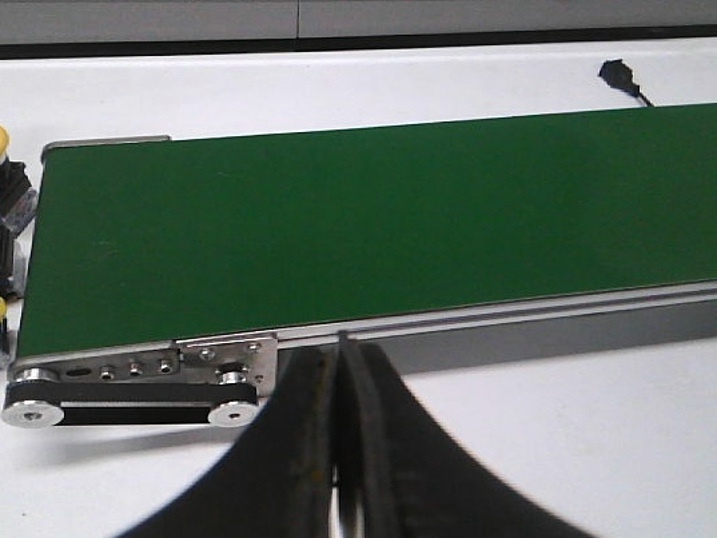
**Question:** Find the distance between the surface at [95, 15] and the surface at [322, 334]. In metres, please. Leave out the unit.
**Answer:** 0.372

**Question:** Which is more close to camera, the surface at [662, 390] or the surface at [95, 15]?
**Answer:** surface at [662, 390]

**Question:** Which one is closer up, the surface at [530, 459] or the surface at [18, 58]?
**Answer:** surface at [530, 459]

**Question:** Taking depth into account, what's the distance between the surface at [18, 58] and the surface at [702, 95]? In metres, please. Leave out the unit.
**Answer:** 0.616

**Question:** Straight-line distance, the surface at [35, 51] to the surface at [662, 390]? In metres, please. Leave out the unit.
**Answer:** 0.559

